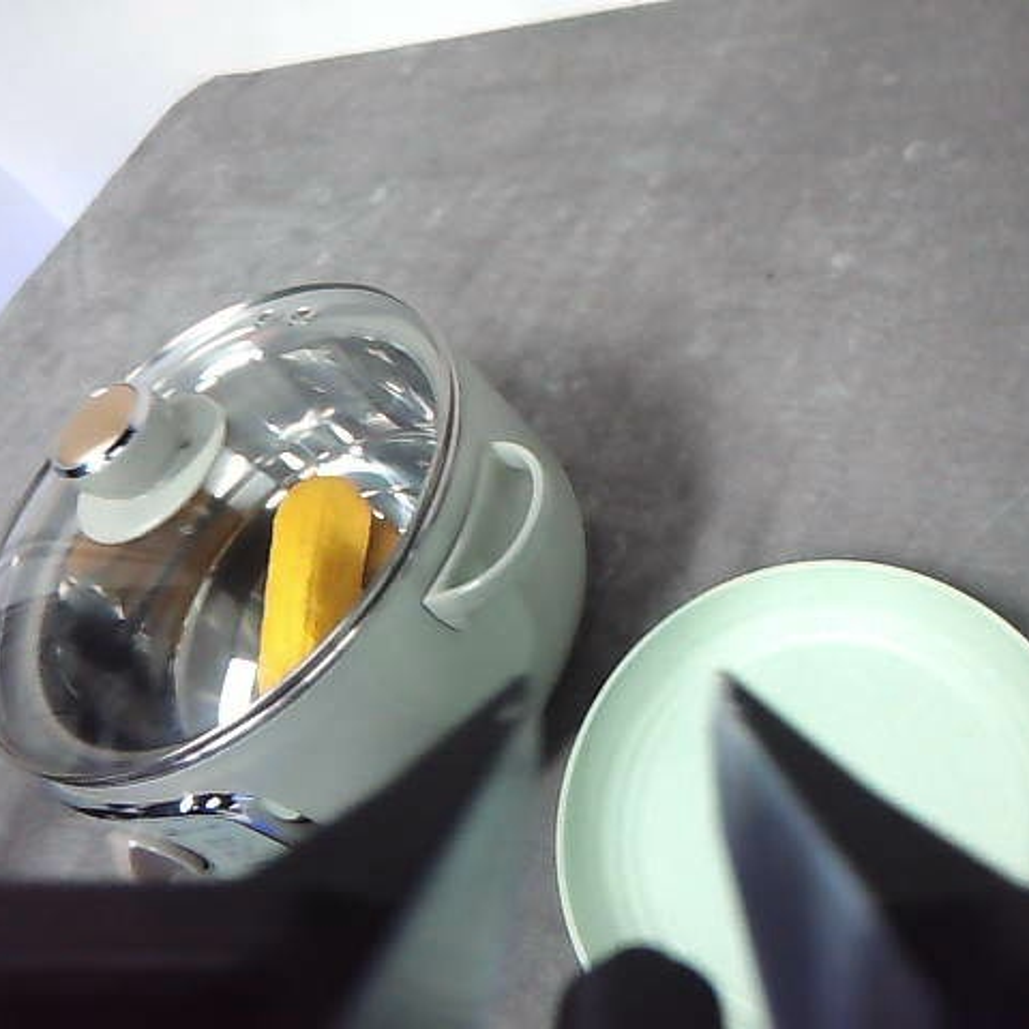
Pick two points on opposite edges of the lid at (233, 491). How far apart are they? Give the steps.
True size ≈ 23.6 cm
Edge pixels: (45, 774), (369, 289)
Size in the image = √((369 − 45)² + (774 − 289)²) = 583 px
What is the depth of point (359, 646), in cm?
33.8
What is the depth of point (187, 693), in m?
0.468
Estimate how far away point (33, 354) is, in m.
0.861
